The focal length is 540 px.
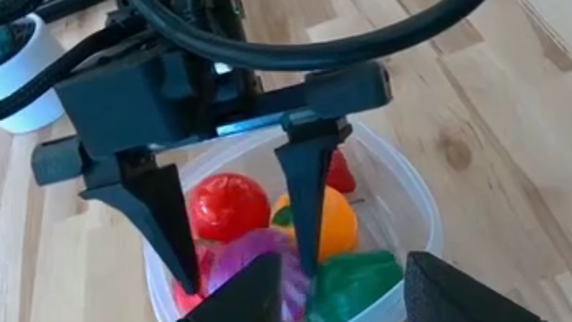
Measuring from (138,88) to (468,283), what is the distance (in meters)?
0.152

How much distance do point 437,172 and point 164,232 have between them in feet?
0.661

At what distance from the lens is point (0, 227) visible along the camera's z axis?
463 mm

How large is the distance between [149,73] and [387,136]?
0.790 ft

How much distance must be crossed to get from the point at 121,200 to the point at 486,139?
254mm

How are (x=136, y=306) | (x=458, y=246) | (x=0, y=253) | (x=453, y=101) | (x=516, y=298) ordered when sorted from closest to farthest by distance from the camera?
1. (x=516, y=298)
2. (x=458, y=246)
3. (x=136, y=306)
4. (x=453, y=101)
5. (x=0, y=253)

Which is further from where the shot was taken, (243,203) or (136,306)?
(136,306)

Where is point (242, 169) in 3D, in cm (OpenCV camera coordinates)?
(-3.1, 0.6, 38.9)

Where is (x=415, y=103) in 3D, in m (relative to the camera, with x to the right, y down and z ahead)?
(0.101, -0.044, 0.413)

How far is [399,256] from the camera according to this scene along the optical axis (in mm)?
330

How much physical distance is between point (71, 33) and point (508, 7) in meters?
0.485

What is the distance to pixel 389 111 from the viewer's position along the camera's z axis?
41.8cm

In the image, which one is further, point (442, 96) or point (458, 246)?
point (442, 96)

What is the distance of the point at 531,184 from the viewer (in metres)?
0.338

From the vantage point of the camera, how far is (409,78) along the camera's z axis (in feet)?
1.421

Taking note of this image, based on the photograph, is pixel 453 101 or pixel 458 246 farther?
pixel 453 101

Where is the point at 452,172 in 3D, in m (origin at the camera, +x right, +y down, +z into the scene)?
(0.114, 0.008, 0.362)

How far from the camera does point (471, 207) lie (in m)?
0.340

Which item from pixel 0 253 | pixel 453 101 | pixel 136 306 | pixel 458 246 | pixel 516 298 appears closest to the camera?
pixel 516 298

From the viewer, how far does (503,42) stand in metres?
0.428

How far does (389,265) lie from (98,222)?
254 millimetres

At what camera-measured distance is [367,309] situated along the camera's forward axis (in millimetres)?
266

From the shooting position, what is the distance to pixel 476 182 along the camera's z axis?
1.152 feet
